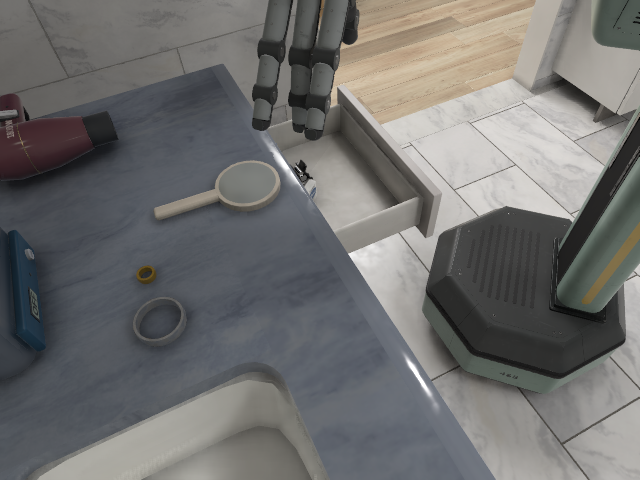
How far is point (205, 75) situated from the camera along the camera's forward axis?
3.077 feet

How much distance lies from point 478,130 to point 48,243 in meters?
1.852

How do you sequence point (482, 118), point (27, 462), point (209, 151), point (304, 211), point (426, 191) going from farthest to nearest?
1. point (482, 118)
2. point (426, 191)
3. point (209, 151)
4. point (304, 211)
5. point (27, 462)

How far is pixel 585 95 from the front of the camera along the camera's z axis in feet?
7.284

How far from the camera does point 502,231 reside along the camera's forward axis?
4.662ft

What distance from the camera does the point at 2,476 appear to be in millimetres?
494

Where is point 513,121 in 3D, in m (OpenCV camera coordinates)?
(0.864, -0.529, 2.128)

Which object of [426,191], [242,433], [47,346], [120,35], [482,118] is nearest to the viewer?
[47,346]

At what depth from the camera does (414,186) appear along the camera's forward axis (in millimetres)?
933

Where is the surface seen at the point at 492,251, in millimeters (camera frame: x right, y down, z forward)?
(499, 33, 1377)

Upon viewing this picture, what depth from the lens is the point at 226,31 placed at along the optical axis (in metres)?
1.408

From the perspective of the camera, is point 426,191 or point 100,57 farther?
point 100,57

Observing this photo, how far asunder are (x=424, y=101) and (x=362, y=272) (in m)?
1.025

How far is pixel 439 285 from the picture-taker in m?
1.360

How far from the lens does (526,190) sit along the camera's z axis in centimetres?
186.6

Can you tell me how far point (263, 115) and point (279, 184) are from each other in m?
0.341

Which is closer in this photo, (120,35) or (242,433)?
(242,433)

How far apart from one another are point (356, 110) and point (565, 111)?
1.537 meters

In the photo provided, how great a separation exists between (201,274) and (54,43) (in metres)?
0.964

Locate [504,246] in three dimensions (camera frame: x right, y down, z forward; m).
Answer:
(0.536, 0.019, 1.385)

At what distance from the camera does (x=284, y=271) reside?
639 millimetres

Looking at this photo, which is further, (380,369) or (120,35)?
(120,35)

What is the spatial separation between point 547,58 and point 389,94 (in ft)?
2.344
